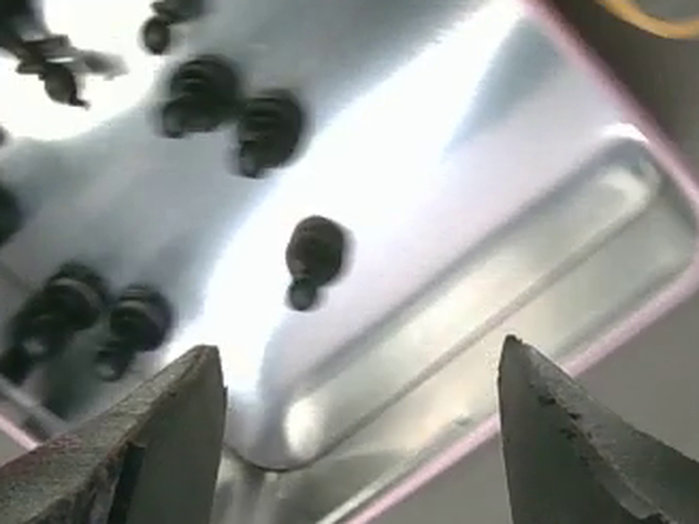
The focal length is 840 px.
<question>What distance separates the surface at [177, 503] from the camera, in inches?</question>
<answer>4.5</answer>
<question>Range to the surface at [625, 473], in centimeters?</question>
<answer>8.8</answer>
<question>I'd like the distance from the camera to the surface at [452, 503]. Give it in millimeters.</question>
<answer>311</answer>
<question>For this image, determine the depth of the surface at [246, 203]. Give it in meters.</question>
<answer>0.259</answer>
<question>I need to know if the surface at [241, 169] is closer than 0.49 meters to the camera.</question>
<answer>Yes</answer>
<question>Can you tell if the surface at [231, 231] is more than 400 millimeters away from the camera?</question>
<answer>No</answer>
